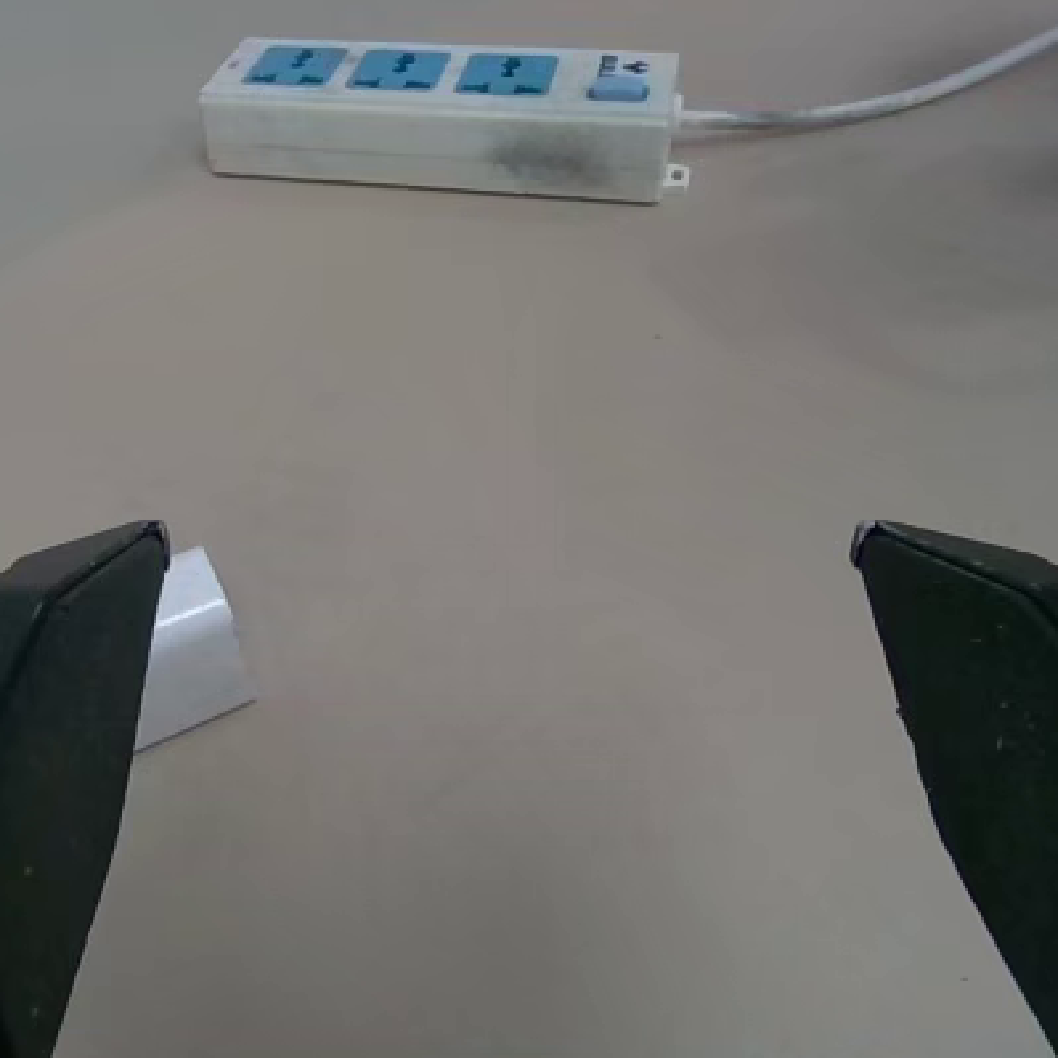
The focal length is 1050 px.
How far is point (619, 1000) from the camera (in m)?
0.178
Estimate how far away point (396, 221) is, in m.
0.359
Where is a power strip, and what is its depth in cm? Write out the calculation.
Position in the image: (457, 117)
Edges: (202, 109), (671, 128)
Span in pixels = √((671 − 202)² + (128 − 109)²) = 469 px
Actual span ≈ 16.2 cm
Depth = focal length × actual span ÷ span in pixels = 1050 × 16.2 ÷ 469 = 36.3 cm
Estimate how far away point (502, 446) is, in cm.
27.8
